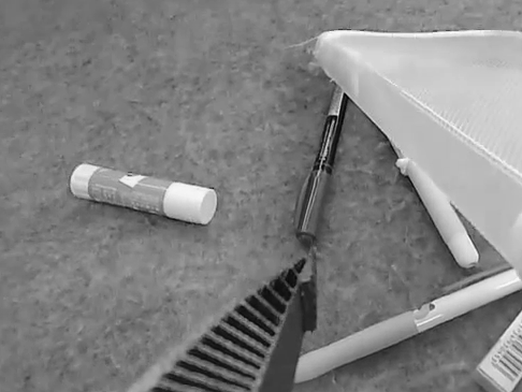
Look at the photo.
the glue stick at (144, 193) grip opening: 2.0 cm
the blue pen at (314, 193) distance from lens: 26.7 cm
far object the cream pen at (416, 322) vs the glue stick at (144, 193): The glue stick
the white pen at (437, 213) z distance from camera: 25.5 cm
